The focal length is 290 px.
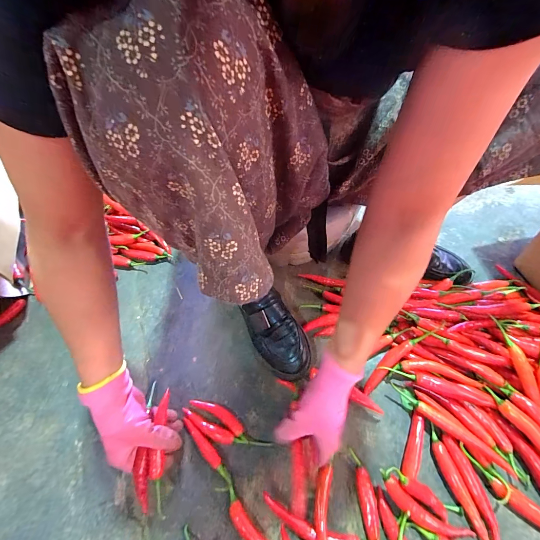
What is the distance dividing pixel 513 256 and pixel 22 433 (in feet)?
3.121

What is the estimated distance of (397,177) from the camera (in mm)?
274

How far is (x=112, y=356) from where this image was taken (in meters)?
0.365

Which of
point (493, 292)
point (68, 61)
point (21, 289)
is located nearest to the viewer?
point (68, 61)

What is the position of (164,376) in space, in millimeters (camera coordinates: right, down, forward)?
(-183, 183, 503)

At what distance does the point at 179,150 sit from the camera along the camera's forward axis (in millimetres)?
155

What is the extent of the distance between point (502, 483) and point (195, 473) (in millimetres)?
420

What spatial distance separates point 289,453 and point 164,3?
0.489 meters

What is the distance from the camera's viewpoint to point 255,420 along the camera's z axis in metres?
0.455

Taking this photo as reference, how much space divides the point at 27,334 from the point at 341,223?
2.061 ft

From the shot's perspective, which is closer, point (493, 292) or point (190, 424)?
point (190, 424)

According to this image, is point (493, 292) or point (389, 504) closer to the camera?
point (389, 504)

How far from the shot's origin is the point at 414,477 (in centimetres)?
39.7

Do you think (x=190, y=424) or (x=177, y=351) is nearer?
(x=190, y=424)

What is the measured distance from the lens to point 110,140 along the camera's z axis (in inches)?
6.28

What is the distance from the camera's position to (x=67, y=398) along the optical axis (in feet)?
1.607

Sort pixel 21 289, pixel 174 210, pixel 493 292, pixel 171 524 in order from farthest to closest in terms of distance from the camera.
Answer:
pixel 21 289 > pixel 493 292 > pixel 171 524 > pixel 174 210

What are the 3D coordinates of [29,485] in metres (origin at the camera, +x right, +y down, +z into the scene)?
(-0.352, 0.315, 0.425)

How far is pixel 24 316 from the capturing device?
0.581 meters

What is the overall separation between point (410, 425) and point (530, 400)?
6.85 inches

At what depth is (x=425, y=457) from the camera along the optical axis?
422 mm

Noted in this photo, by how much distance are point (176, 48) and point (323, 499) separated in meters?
0.492

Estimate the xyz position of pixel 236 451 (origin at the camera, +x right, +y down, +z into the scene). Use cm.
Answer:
(-5.1, 27.3, 43.7)
